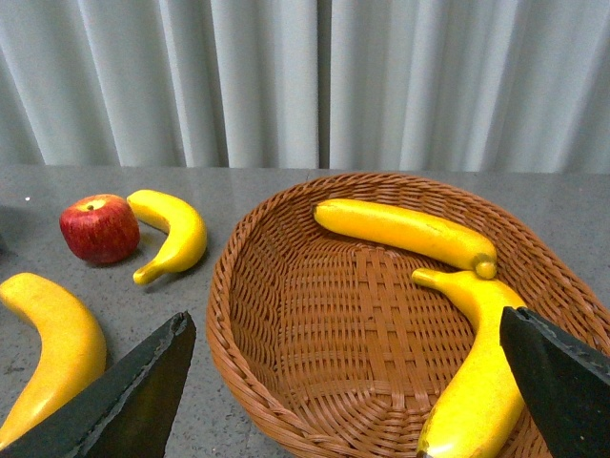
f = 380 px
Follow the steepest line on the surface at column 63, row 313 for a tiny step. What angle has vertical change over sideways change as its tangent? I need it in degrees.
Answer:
7
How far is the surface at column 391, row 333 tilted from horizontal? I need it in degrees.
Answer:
1
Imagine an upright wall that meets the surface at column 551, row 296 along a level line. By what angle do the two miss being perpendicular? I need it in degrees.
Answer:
71
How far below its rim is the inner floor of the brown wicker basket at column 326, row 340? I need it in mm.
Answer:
57
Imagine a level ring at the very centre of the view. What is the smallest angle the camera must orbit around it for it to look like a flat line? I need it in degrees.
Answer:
29
